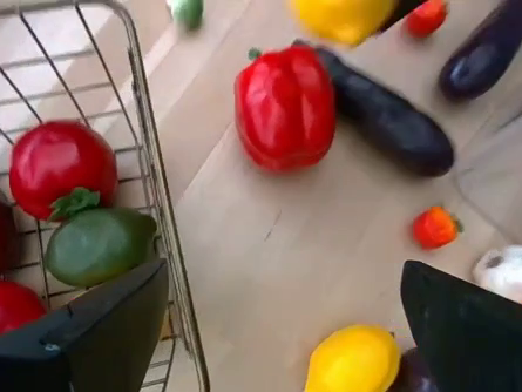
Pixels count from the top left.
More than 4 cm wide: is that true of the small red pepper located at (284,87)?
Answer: Yes.
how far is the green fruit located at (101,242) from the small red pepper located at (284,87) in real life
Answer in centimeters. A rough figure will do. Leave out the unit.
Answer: 16
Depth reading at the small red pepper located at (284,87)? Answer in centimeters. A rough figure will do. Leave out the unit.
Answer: 25
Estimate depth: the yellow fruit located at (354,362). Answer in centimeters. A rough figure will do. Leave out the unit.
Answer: 24
